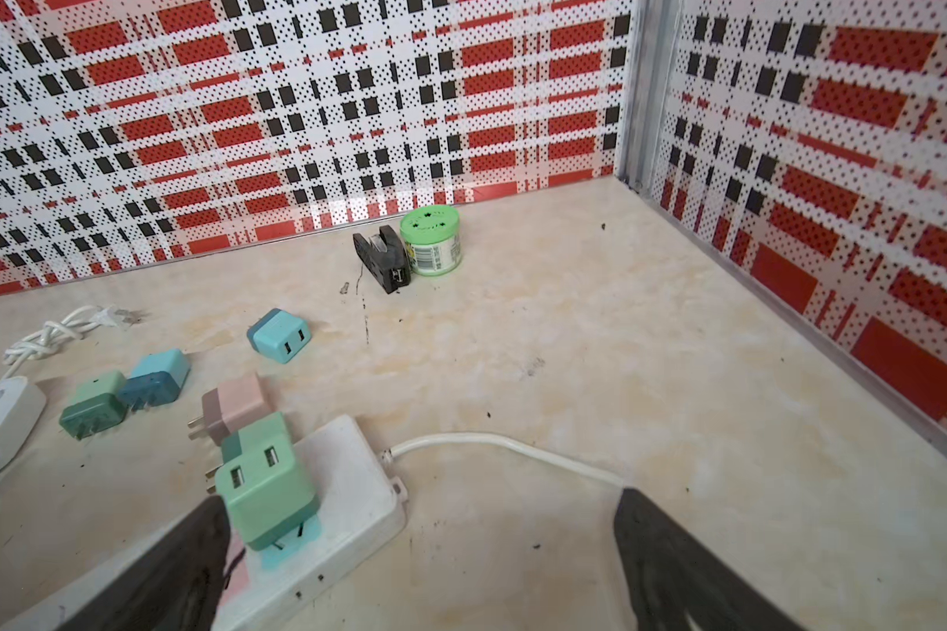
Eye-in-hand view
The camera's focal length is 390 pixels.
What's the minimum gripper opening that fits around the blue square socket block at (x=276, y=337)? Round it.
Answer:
That'd be about 5 cm.
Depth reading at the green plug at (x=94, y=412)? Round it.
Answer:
It's roughly 34 cm from the lens.
